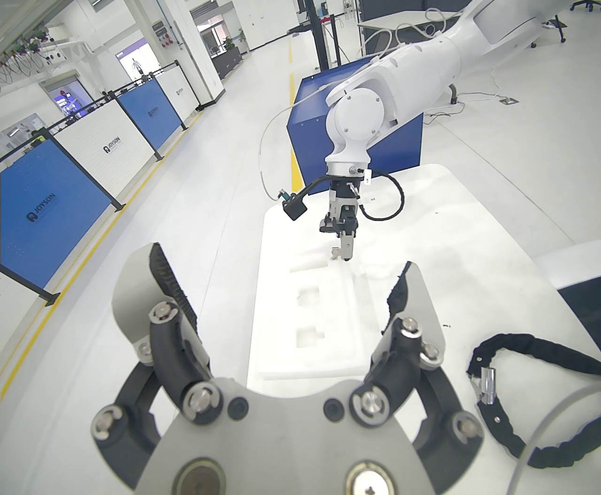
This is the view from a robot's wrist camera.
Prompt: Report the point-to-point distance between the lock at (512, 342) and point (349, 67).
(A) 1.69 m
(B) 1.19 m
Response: B

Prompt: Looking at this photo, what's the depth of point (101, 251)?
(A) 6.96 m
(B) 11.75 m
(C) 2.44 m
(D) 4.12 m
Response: C

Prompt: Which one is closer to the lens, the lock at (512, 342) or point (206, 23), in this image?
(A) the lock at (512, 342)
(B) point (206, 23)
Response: A

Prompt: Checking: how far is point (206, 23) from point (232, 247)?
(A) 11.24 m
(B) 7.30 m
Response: B

